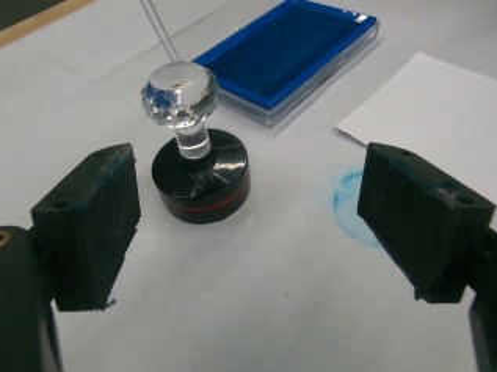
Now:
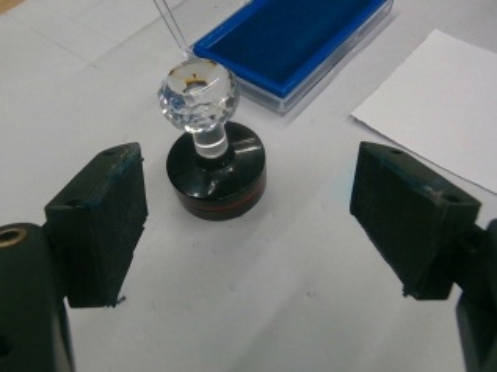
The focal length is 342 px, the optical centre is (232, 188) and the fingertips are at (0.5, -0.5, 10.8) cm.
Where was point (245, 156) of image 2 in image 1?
[228, 160]
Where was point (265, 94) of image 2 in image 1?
[253, 107]
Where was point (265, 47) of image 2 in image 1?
[255, 66]
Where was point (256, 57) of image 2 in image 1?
[246, 74]
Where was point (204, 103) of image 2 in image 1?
[185, 101]
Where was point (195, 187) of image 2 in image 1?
[178, 189]
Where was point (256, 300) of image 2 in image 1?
[233, 301]
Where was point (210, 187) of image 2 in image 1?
[194, 189]
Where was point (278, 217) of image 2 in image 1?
[260, 221]
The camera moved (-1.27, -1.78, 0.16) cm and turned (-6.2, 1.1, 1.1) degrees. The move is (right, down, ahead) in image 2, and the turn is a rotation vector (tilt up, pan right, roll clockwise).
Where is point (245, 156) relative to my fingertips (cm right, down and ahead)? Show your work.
Match in image 1: (228, 160)
Lens distortion: small
Corrected for the turn = (228, 160) rotated by (6.2, -1.1, -1.1) degrees = (220, 122)
Disparity in y = 122 - 156 = -34 px
Pixels from centre = 122 - 188 = -66 px
Depth = (focal length · move down - pixels from centre · move ahead) / disparity = (342 · (-1.78) - (-66) · 0.16) / (-34) = (-608.76 - (-10.56)) / (-34) = -598.2 / (-34) = 17.6 cm
Right of the camera = (x - centre x) · depth / focal length = (245 - 232) · 17.6 / 342 = 0.7 cm
Down from the camera = (y - centre y) · depth / focal length = (156 - 188) · 17.6 / 342 = -1.6 cm
Offset = (right, down, depth) - fingertips = (0.7, -1.6, 17.6) - (0.5, -0.5, 10.8) = (0.2, -1.1, 6.8) cm
If I closed now, would that point be between the fingertips? no
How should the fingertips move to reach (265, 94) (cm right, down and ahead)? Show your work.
Match in image 1: (253, 107)
Lens distortion: small
Corrected for the turn = (253, 107) rotated by (6.2, -1.1, -1.1) degrees = (245, 66)
Disparity in y = 66 - 94 = -28 px
Pixels from centre = 66 - 188 = -122 px
Depth = (focal length · move down - pixels from centre · move ahead) / disparity = (342 · (-1.78) - (-122) · 0.16) / (-28) = (-608.76 - (-19.52)) / (-28) = -589.24 / (-28) = 21.0 cm
Right of the camera = (x - centre x) · depth / focal length = (265 - 232) · 21.0 / 342 = 2.0 cm
Down from the camera = (y - centre y) · depth / focal length = (94 - 188) · 21.0 / 342 = -5.8 cm
Offset = (right, down, depth) - fingertips = (2.0, -5.8, 21.0) - (0.5, -0.5, 10.8) = (1.5, -5.3, 10.2) cm
If I closed now, would that point be between the fingertips? no
